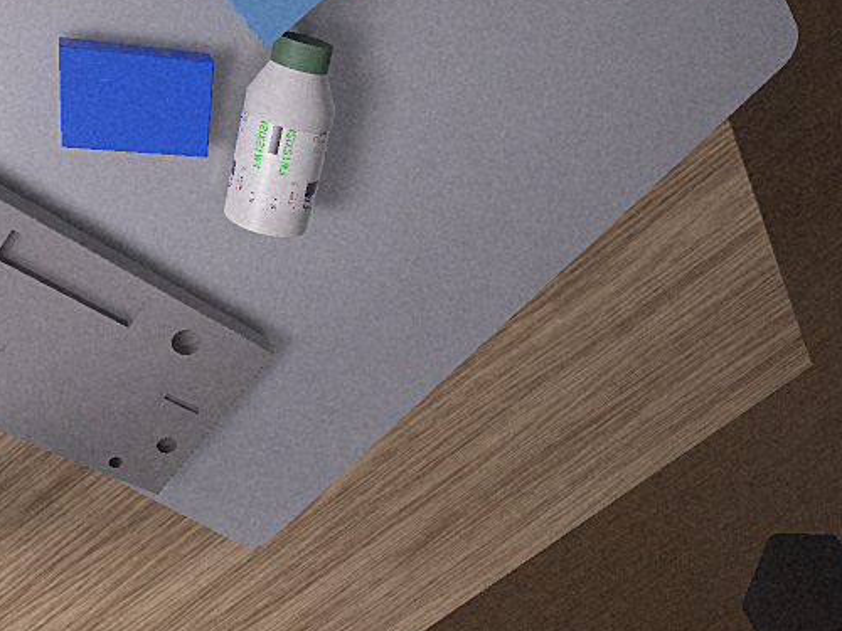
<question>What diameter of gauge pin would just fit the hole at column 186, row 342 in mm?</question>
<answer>18 millimetres</answer>
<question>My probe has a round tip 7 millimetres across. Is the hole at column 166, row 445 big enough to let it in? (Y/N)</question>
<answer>Y</answer>
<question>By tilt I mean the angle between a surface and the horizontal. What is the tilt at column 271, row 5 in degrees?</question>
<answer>0°</answer>
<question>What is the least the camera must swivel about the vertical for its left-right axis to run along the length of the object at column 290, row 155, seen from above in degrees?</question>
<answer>72°</answer>
